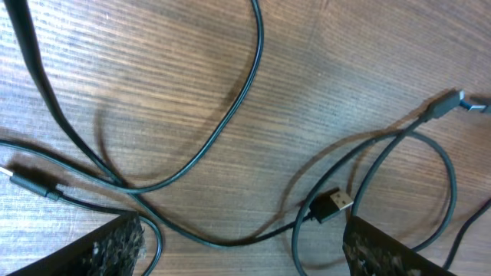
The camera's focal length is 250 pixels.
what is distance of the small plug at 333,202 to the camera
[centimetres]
Roughly 17.2 cm from the viewpoint.

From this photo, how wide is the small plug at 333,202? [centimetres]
That'd be about 1.6 cm.

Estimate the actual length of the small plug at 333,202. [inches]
I'd say 1.2 in.

